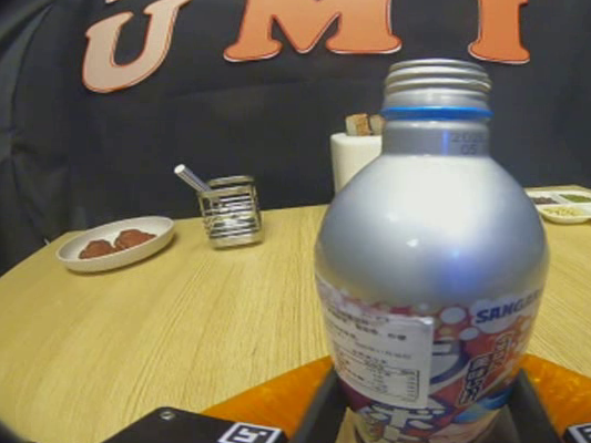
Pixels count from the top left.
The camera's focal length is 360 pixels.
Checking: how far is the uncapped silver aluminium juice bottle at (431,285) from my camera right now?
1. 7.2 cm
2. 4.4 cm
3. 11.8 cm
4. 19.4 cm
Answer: 1.
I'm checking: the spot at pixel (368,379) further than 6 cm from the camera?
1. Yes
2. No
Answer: 1.
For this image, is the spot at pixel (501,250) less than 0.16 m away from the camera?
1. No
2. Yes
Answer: 2.
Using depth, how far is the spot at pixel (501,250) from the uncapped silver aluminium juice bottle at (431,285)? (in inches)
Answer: 0.7 in
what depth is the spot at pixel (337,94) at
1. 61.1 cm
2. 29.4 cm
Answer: 1.
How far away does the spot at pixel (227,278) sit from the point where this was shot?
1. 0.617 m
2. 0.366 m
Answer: 2.
